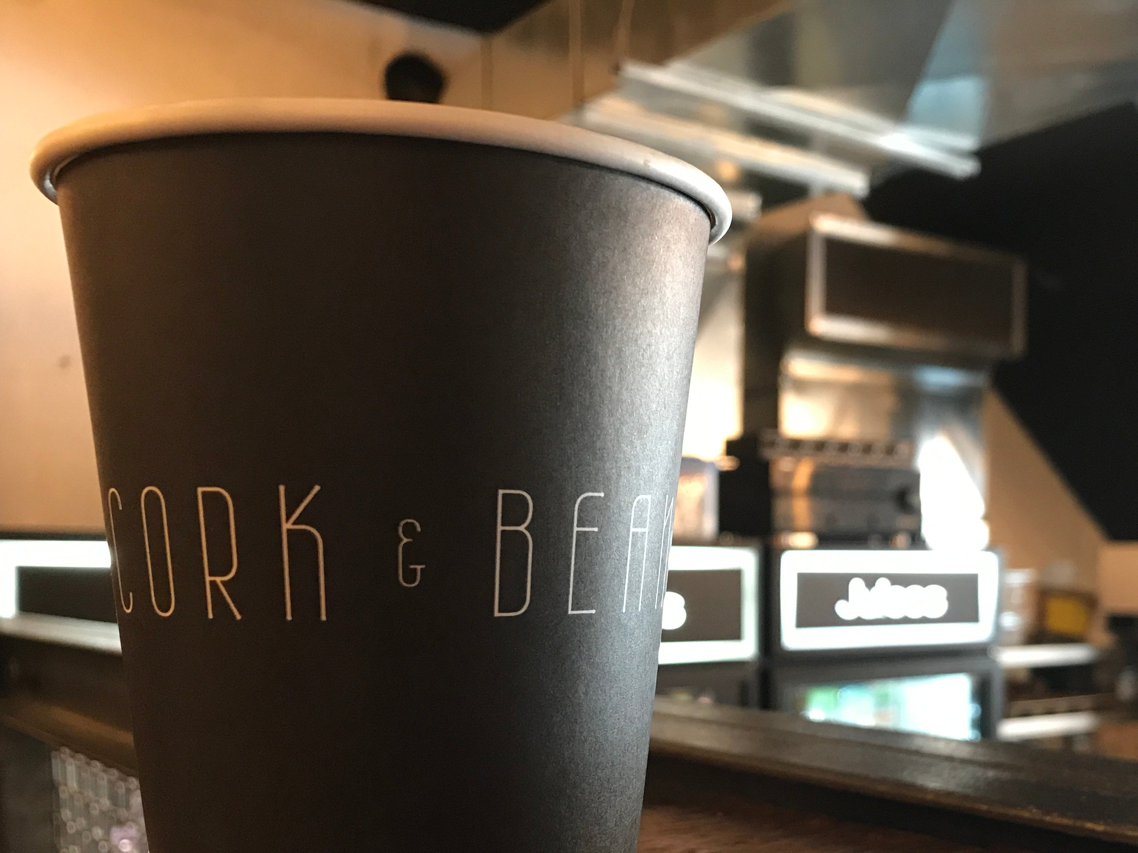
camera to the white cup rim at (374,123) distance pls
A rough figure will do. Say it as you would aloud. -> Twenty-two centimetres.
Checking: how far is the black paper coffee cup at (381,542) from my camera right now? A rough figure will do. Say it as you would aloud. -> Twenty-two centimetres.
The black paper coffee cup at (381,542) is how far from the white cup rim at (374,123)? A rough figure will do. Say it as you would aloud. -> Five centimetres.
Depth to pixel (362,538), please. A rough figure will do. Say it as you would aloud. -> Twenty-two centimetres.
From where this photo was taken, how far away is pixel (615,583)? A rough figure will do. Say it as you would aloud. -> Twenty-three centimetres.
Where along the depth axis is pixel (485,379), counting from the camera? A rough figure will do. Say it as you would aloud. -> Twenty-two centimetres.
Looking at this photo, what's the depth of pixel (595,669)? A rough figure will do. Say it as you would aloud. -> Twenty-three centimetres.
